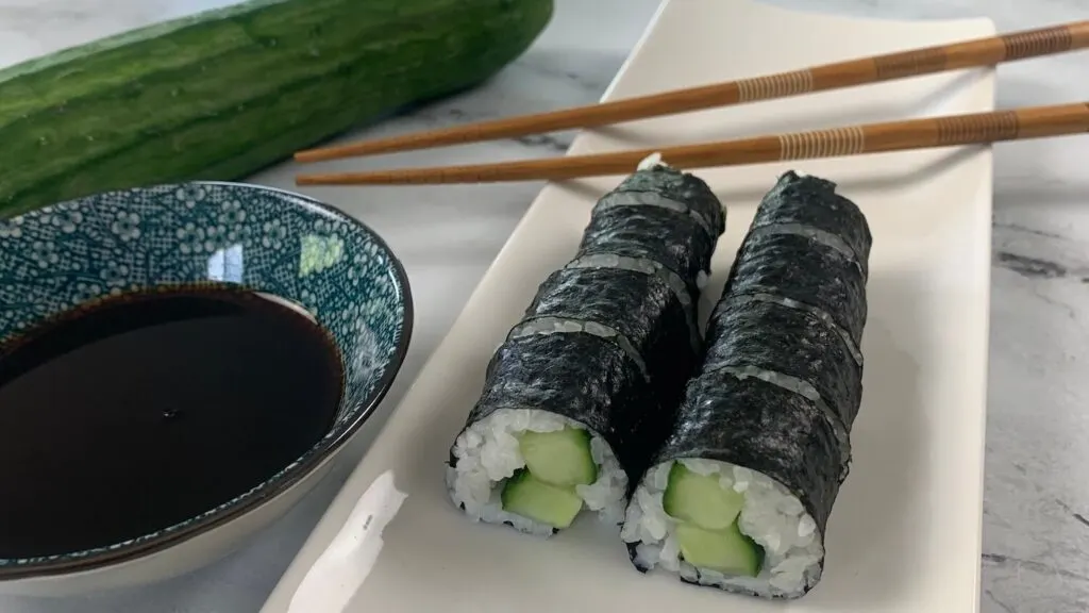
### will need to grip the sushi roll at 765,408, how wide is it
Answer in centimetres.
2.8 centimeters

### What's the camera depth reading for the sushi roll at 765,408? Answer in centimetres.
24.7 centimeters

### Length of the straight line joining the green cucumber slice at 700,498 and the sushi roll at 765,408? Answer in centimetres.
2.0 centimeters

